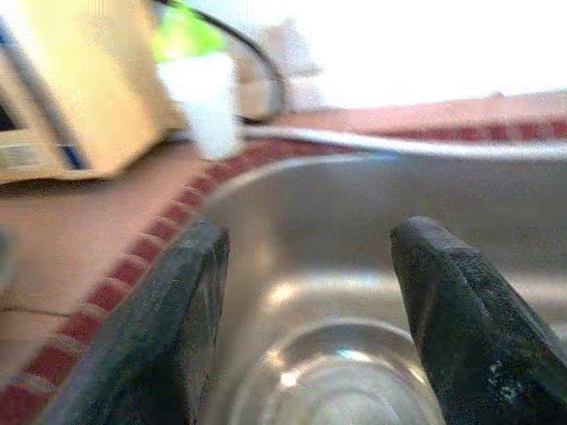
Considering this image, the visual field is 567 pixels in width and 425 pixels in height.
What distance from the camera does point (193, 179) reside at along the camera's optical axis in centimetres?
27.9

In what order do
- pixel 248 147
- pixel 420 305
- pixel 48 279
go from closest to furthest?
1. pixel 420 305
2. pixel 48 279
3. pixel 248 147

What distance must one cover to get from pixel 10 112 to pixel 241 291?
209mm

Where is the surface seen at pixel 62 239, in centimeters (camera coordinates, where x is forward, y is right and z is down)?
(24.0, -14.9, 2.2)

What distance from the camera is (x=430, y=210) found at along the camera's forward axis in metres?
0.27

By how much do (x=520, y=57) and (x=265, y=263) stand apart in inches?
10.41

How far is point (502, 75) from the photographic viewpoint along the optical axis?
11.54 inches

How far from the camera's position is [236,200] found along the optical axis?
11.17 inches

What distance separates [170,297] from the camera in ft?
0.21

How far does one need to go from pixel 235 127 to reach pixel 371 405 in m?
0.23

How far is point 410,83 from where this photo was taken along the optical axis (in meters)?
0.32

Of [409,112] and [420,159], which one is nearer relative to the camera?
[420,159]

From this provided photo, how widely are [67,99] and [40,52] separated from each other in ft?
0.10

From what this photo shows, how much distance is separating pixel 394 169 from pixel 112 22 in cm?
23.6

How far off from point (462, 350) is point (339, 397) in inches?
8.77

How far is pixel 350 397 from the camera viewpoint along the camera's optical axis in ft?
0.84

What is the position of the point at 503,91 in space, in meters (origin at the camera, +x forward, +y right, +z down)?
(0.298, 0.185, -0.098)

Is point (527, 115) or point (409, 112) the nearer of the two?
point (527, 115)

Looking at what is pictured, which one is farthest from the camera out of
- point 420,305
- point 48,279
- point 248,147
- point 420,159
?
point 248,147

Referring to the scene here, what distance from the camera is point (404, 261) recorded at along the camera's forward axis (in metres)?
0.09

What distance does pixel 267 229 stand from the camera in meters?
0.29

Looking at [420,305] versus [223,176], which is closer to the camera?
[420,305]

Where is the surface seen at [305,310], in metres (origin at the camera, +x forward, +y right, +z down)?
(0.304, 0.019, 0.088)
